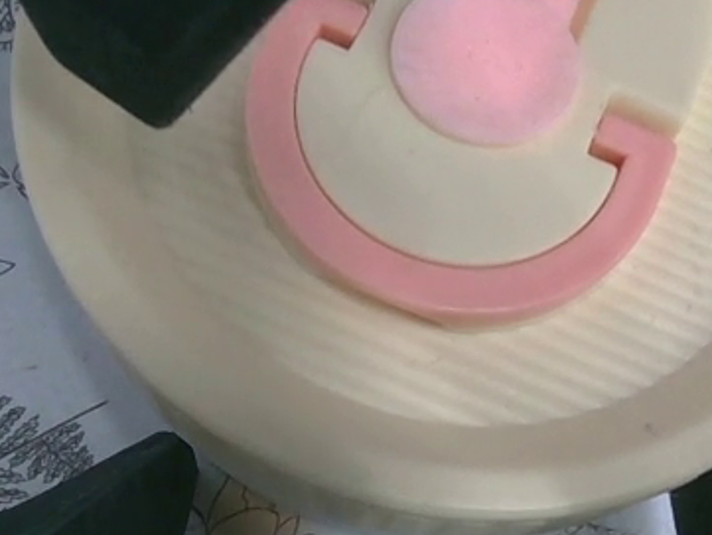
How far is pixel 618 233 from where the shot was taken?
4.08 inches

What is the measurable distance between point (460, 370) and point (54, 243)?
4.9cm

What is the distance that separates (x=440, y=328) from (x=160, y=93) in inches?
1.71

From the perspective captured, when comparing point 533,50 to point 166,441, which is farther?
point 166,441

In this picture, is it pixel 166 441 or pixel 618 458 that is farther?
pixel 166 441

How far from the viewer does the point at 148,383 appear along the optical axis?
97 millimetres

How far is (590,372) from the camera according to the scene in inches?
4.01

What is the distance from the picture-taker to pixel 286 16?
4.42 inches

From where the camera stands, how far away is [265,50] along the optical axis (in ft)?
0.363

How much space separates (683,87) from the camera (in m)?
0.113

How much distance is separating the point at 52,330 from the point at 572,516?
0.106m

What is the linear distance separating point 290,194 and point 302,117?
0.034ft

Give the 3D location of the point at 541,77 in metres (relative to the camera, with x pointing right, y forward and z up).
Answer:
(0.024, 0.109, 0.024)

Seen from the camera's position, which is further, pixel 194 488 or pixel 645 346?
pixel 194 488

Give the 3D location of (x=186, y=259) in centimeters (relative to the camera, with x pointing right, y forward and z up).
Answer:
(-2.0, 10.5, 0.1)

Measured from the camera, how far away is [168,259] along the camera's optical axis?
10.4 centimetres

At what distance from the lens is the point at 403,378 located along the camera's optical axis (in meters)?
0.101

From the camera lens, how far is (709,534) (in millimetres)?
123

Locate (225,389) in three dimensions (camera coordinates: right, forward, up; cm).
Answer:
(-1.4, 9.5, -1.4)

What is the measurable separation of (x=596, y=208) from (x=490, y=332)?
0.068 feet
